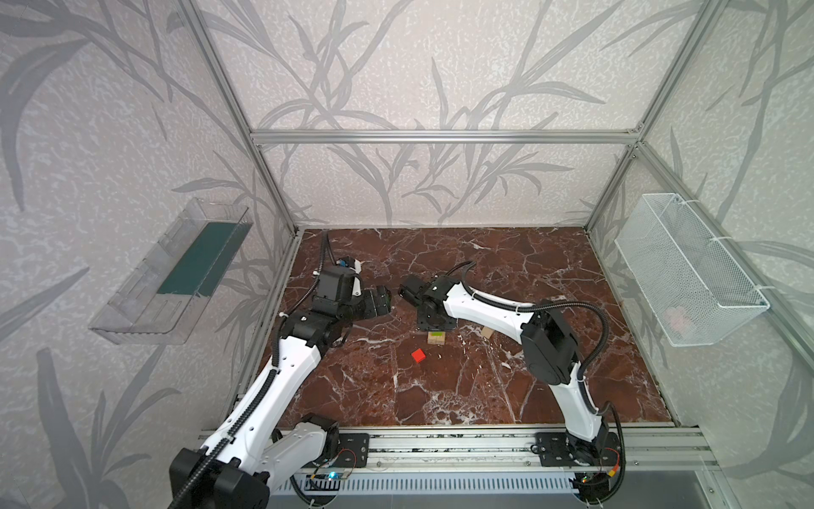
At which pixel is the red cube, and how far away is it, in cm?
(418, 354), 90.3 cm
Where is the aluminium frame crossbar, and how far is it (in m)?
(257, 137), 0.955 m
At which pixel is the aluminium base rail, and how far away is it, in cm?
(459, 448), 76.6 cm
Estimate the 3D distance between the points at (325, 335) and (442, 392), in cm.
44.5
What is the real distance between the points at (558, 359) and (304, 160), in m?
0.961
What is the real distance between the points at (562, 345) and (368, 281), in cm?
69.8
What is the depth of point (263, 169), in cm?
103.3
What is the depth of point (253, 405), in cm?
42.9
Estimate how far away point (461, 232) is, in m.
1.232
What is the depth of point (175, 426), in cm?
71.0
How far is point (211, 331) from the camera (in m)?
0.826
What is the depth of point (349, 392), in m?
0.846
